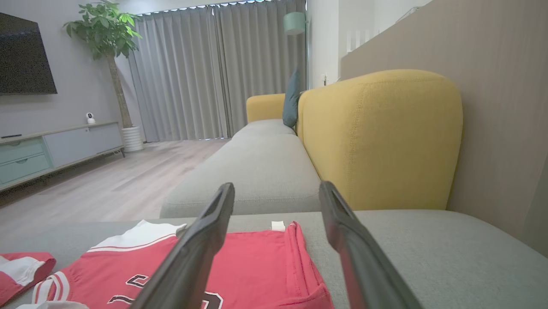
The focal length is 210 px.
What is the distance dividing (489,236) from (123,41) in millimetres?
4021

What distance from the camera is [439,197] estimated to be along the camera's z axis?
0.564m

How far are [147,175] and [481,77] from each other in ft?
7.694

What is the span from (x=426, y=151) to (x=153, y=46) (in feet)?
13.955

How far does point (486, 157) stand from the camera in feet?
1.559

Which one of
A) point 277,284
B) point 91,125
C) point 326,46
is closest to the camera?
point 277,284

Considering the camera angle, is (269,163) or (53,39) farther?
(53,39)

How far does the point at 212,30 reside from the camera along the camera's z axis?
10.915ft

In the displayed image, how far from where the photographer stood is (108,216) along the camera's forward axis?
4.257 feet

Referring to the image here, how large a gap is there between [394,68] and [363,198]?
63.6cm

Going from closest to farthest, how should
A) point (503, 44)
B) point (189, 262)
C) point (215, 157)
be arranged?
point (189, 262)
point (503, 44)
point (215, 157)

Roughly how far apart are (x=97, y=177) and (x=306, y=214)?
8.147 feet

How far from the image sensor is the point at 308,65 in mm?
3430

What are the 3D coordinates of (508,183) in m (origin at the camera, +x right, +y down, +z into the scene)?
(0.501, 0.027, 0.428)

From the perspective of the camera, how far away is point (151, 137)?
3906 millimetres

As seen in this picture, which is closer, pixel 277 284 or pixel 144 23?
pixel 277 284

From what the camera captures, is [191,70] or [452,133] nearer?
[452,133]

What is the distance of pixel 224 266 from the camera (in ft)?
1.049

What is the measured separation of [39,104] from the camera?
81.53 inches

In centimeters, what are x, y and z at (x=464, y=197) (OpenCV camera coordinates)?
(49.7, 6.8, 53.5)

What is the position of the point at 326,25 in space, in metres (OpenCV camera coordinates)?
(0.493, -1.369, 1.952)

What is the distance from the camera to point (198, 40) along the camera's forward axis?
337.5cm

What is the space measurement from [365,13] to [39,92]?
3.124m
